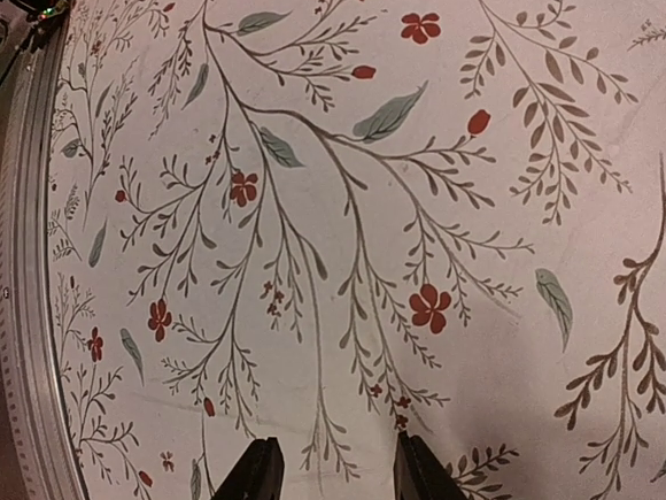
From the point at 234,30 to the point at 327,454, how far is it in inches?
7.79

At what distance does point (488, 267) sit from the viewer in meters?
0.112

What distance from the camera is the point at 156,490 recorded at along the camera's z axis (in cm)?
15.9

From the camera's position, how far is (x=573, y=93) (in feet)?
0.345

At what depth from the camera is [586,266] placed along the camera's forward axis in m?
0.099

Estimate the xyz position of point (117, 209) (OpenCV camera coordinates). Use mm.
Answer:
(-120, -23, 196)

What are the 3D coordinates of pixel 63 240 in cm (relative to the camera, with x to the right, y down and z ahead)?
(-18.2, -0.7, 22.2)

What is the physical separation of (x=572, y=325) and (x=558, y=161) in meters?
0.050

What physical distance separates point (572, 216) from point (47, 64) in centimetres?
47.0

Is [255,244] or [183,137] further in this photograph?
[183,137]

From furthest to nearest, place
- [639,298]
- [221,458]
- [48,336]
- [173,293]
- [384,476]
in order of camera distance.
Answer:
[48,336]
[173,293]
[221,458]
[384,476]
[639,298]

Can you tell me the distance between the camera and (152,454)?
162mm

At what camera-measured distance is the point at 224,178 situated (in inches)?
6.36

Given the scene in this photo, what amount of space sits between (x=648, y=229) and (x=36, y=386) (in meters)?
0.364

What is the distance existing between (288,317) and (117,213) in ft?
0.414

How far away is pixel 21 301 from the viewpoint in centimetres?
24.7

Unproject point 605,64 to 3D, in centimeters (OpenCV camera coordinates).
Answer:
(9.3, -6.3, 10.0)

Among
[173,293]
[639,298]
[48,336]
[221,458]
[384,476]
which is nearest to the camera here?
[639,298]

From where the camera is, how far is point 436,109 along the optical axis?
125 mm

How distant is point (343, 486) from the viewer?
12.0cm

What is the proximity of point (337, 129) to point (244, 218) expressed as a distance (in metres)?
0.051

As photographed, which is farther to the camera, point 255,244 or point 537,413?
point 255,244
